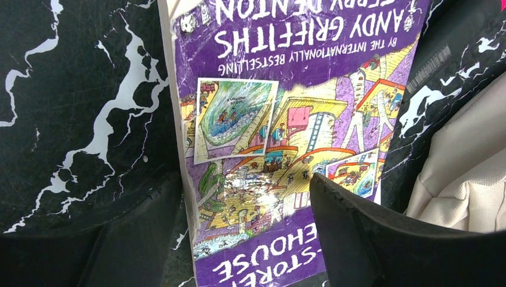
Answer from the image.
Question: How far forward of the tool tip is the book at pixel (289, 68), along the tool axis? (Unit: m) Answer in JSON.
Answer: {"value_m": 0.020}

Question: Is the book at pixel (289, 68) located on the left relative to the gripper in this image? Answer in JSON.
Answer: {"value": false}

